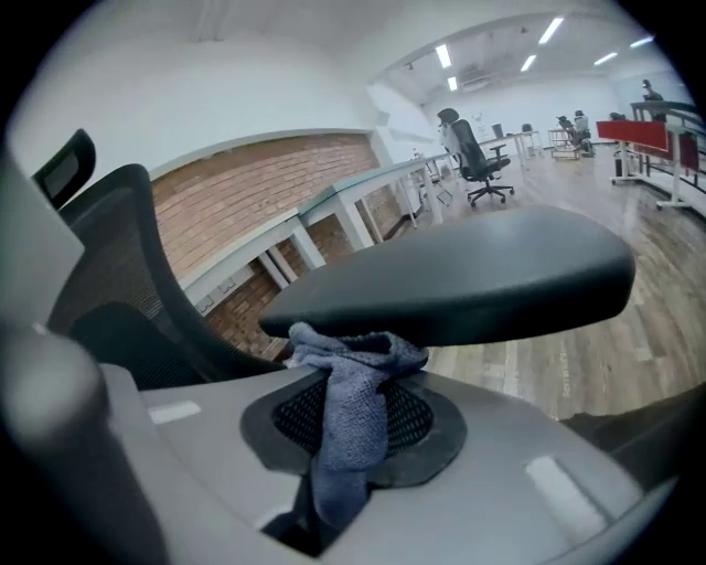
> Which is nearer in depth, point (474, 379) or the blue-grey cloth at (351, 408)?
blue-grey cloth at (351, 408)
> what is distance of point (310, 195) to the camera
Use millimeters. Number only.
1271
> does point (231, 356) sit further than 500 millimetres away from the lens
No.
> Which is further off, point (371, 161) or point (432, 199)?
point (371, 161)
> Distance between point (474, 379) and the blue-grey cloth at (351, 408) please
Use millimeters. Number only.
675
> From where this photo was taken, how far away is point (259, 344) (millimeters)? Number only.
936
> Taking depth into account, what's the distance between point (310, 195) and point (259, 344) (millimeters)? Number only.
1193
> Checking: how far is point (252, 299) from my camera right now (millimeters)? Number only.
926
